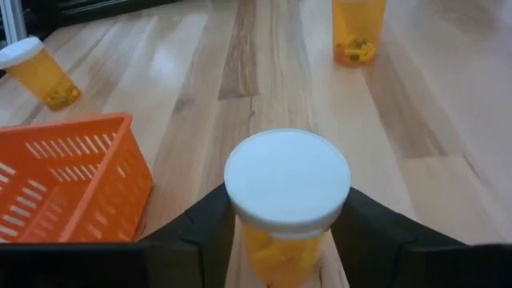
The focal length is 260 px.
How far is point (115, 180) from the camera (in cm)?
14.3
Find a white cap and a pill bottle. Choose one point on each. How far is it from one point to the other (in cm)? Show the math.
White cap: pixel (286, 171), depth ≈ 9.6 cm
Pill bottle: pixel (358, 14), depth ≈ 20.1 cm
Difference in the image plane ≈ 13.0 cm
Depth difference = 20.1 − 9.6 = 10.5 cm
Total distance = √(difference in the image plane² + depth difference²) = √(13.0² + 10.5²) = 16.7 cm
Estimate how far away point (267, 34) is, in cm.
31.2
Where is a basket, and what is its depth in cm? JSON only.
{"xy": [77, 181], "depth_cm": 20.3}
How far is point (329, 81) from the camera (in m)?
0.231
